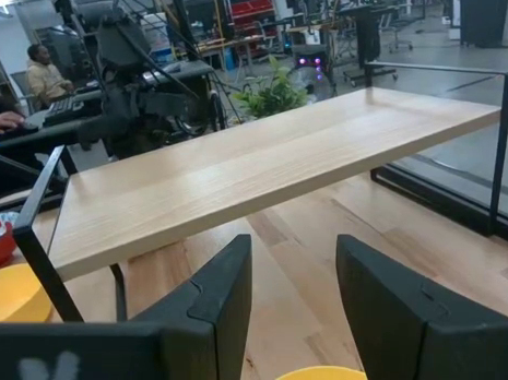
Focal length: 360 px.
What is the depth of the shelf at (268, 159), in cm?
34.2
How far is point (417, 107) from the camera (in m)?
0.370
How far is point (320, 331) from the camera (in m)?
0.316
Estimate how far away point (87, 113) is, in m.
1.159
